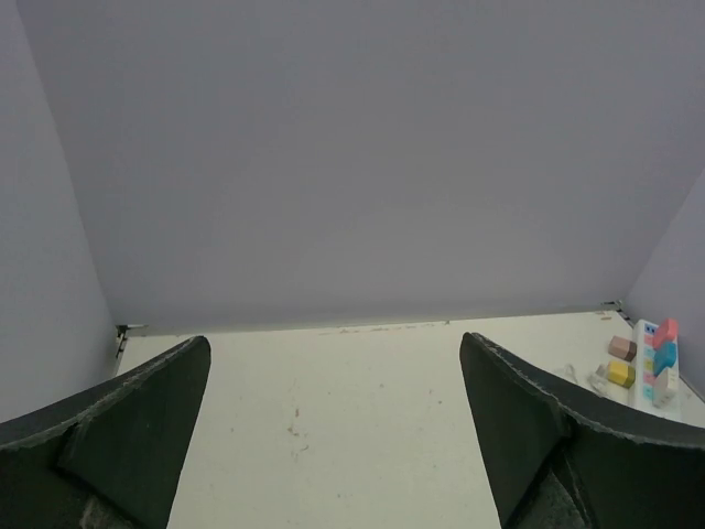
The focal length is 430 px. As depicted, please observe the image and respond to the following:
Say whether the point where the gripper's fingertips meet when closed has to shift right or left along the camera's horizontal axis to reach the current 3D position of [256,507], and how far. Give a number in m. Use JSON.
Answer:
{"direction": "left", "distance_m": 0.137}

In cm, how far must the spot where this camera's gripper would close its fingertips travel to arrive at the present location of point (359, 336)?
74.9

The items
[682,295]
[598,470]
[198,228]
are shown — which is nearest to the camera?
[598,470]

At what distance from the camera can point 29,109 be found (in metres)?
0.562

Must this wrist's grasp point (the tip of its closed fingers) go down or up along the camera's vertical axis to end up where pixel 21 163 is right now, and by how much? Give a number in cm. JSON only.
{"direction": "up", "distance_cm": 15.8}

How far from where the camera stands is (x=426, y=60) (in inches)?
25.77

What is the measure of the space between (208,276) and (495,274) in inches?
24.08

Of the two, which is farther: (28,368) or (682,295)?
(682,295)

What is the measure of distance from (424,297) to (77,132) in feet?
2.328

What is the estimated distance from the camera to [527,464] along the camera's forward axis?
0.093 meters

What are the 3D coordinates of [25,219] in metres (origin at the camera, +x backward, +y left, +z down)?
(-0.553, 0.435, -0.063)

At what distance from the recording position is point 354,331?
89.8 centimetres

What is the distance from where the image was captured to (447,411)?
0.760m

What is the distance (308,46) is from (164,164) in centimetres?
29.3

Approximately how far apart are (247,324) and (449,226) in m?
0.469

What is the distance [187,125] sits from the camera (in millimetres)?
655

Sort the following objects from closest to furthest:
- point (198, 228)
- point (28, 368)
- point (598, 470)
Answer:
point (598, 470), point (28, 368), point (198, 228)

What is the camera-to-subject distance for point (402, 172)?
0.767 metres

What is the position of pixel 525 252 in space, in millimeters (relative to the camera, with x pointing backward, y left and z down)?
(-940, -365, -33)

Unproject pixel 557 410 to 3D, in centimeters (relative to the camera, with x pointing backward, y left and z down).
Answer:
(-8.1, -3.8, 2.7)

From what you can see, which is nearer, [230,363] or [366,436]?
[366,436]

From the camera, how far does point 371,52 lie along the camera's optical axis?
63.4 cm

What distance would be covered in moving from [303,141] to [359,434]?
48.9 cm

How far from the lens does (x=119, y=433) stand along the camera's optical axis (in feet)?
0.295

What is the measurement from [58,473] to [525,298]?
3.478ft

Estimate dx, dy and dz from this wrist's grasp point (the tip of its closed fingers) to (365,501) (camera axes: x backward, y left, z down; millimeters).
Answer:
(-469, -16, 314)

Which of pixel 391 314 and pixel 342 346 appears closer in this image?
pixel 342 346
